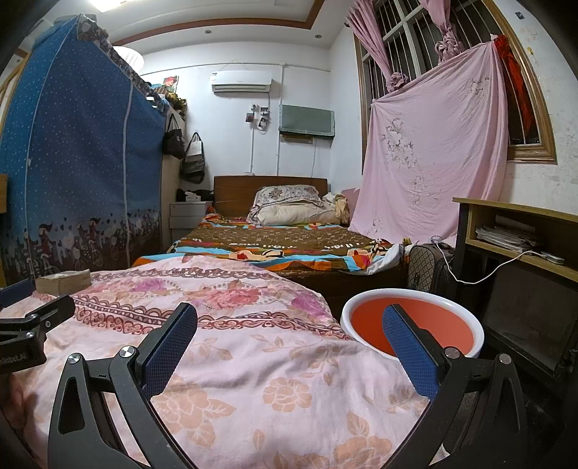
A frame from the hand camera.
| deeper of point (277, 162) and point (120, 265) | Point (277, 162). |
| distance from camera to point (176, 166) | 2.3 metres. |
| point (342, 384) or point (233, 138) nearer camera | Point (342, 384). |
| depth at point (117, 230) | 1.1 metres. |
